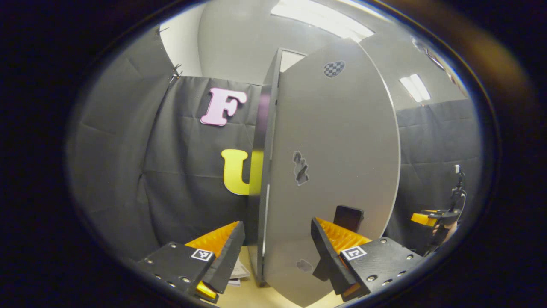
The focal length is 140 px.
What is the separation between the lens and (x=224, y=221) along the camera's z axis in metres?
0.758

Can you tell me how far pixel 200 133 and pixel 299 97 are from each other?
29.08 inches

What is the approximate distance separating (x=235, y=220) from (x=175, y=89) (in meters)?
1.151

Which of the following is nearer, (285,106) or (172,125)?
(285,106)

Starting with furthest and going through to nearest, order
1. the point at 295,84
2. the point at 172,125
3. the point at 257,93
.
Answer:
the point at 257,93 > the point at 172,125 > the point at 295,84

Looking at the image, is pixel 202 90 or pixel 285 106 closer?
pixel 285 106

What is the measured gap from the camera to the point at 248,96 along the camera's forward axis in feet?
3.062

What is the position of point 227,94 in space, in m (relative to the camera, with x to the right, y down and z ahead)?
(-0.339, -0.510, 0.876)

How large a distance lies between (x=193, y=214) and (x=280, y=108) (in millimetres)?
858

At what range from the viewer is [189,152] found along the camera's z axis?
0.743m

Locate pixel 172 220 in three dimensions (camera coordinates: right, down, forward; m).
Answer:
(-0.662, 0.483, 0.610)

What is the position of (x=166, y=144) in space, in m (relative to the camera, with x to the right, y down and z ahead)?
(-0.680, -0.078, 0.669)

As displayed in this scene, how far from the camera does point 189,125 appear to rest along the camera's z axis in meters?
0.757

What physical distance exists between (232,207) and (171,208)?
1.386 feet

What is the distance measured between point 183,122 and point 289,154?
2.683 feet

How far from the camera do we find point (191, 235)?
64.7 centimetres

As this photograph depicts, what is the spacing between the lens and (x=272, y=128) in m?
0.327

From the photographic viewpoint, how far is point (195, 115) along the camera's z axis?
778 mm

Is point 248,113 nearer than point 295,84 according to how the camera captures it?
No

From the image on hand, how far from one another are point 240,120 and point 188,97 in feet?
1.491

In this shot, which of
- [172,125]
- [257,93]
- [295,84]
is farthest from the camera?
[257,93]

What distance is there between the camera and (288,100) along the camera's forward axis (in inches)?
12.16

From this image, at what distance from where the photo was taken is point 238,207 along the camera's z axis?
0.802m
